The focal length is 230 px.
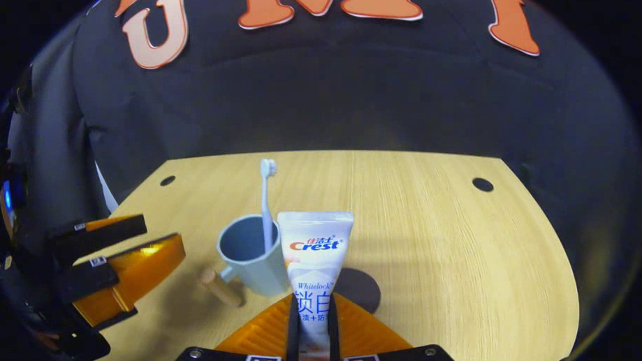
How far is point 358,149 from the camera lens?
56.4 cm

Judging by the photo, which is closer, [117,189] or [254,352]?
[254,352]

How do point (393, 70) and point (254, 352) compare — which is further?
point (393, 70)

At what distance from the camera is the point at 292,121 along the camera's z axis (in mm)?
540

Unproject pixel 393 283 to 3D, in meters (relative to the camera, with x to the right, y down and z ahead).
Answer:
(0.093, 0.139, 0.247)

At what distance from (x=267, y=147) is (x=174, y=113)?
0.312 m

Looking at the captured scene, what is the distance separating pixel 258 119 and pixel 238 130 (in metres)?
0.073

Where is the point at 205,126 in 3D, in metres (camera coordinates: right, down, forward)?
(-0.317, -0.186, 0.580)

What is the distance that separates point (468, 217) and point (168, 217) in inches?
22.96

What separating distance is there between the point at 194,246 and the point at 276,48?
473 mm

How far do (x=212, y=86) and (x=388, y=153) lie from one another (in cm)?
47.1

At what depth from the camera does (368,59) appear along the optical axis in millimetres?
408

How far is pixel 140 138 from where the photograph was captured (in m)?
0.579

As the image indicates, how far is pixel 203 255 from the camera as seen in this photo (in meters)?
0.314

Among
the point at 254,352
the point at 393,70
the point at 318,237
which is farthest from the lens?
the point at 393,70

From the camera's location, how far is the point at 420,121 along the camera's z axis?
0.481 m

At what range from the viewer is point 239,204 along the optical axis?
0.417 meters

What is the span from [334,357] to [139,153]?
0.837 metres

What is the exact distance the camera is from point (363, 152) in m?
0.547

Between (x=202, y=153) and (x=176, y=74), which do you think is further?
(x=202, y=153)

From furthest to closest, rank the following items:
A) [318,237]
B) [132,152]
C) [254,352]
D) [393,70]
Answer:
[132,152] > [393,70] > [318,237] > [254,352]

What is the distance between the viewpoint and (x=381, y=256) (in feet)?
0.939

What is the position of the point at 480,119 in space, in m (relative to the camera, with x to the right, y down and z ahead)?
(0.373, -0.182, 0.433)
